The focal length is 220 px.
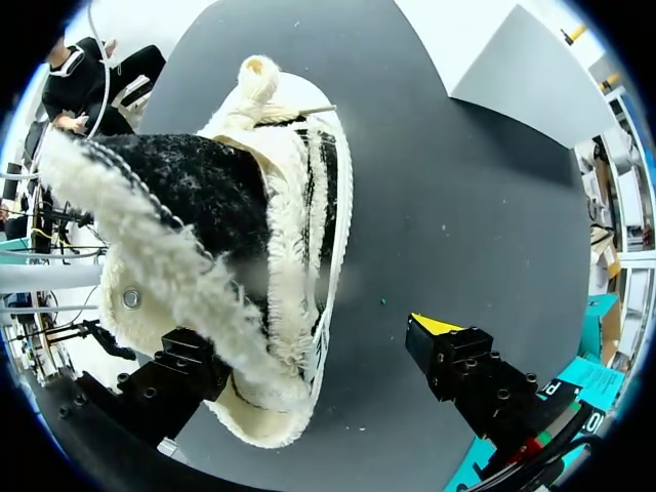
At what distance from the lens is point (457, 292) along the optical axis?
15.1 centimetres

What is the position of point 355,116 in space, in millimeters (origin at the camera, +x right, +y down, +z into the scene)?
(21, -105, 156)

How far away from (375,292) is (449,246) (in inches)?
2.74

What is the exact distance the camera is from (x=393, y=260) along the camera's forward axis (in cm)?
15.2

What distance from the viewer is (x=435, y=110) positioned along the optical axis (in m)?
0.158

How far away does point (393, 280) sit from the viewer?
151 mm

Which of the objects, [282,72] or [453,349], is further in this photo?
[282,72]

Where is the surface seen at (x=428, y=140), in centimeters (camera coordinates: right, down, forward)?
(8.5, -8.8, 15.6)

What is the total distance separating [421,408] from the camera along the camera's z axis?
5.68 inches

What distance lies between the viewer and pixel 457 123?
15.8cm

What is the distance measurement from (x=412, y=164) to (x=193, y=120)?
20.8 centimetres

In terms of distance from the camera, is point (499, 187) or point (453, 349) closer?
point (453, 349)

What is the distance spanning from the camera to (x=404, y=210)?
6.04 inches

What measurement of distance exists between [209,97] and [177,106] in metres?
0.045

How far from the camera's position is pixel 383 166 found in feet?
0.507

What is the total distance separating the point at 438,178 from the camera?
155 millimetres

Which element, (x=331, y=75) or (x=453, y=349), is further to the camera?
(x=331, y=75)

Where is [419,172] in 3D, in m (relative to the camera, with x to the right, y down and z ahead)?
(0.072, -0.056, 0.155)

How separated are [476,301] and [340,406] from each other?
14.5 centimetres

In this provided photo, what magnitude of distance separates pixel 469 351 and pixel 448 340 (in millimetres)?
11

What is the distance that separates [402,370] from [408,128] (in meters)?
0.201
